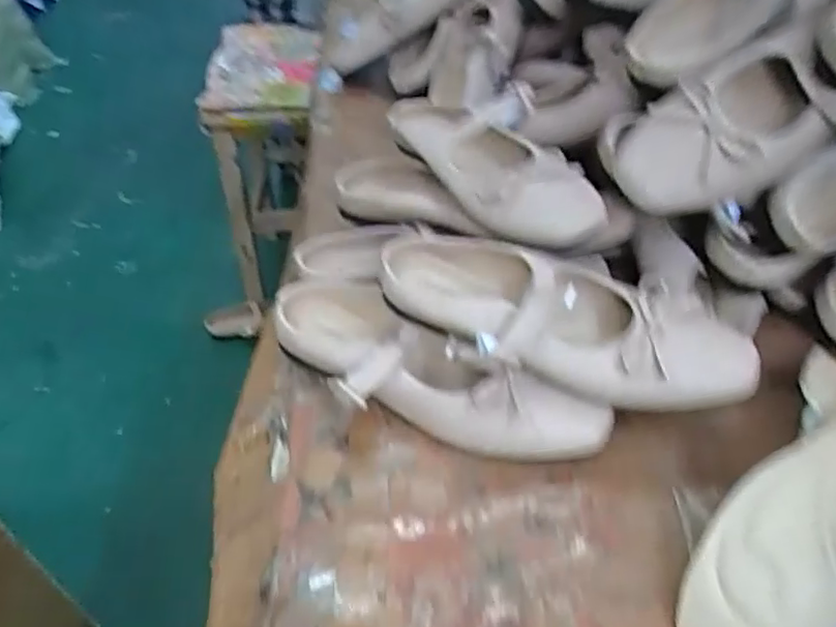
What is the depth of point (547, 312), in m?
0.40
